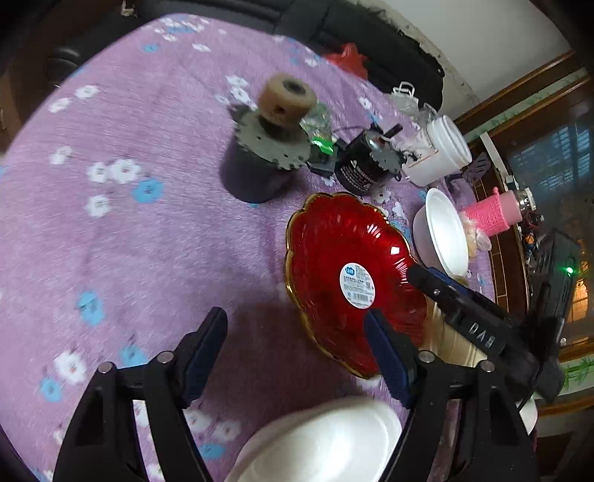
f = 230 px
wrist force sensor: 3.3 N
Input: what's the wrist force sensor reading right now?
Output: 3.3 N
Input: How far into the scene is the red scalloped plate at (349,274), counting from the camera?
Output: About 0.201m
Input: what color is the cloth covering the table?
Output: it's purple, with white and blue flowers on it.
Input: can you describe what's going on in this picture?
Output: black gripper fingers reach in over a table with a purple flowered cloth. on the table there's a shiny red dish with a gold scalloped edge, some white bowls, a pink bottle-like item and a couple of dark cylindrical things. a black seat and a wood-framed glass panel are visible in the background.
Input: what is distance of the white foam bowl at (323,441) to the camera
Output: About 0.100m
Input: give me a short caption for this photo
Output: robot gripper over a cluttered table with a flowery cloth.
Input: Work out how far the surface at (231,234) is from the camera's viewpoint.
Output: About 0.163m
